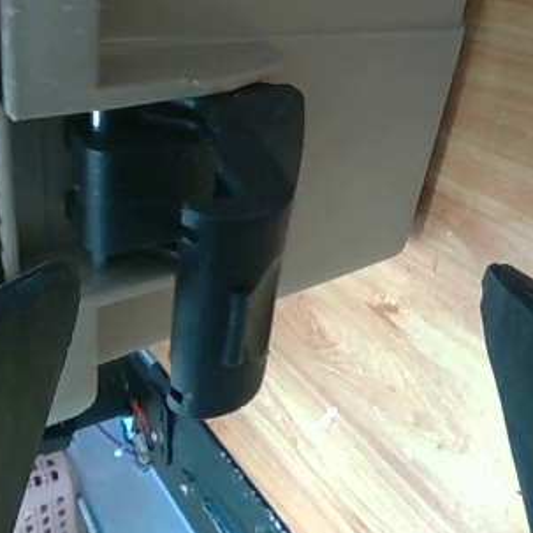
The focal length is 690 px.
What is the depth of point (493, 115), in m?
0.255
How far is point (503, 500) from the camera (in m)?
0.281
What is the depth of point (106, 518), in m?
0.842
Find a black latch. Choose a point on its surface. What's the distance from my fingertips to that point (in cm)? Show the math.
Where the fingertips would meet: at (276, 281), depth ≈ 14.9 cm
Black latch: at (189, 178), depth ≈ 16.9 cm
Forward = object depth − fingertip depth = 16.9 − 14.9 = 2.0 cm
Right of the fingertips ≈ -2.3 cm
Down from the fingertips ≈ -2.3 cm
Straight-line distance = √(forward² + right² + down²) = √(2.0² + (-2.3)² + (-2.3)²) = 3.8 cm
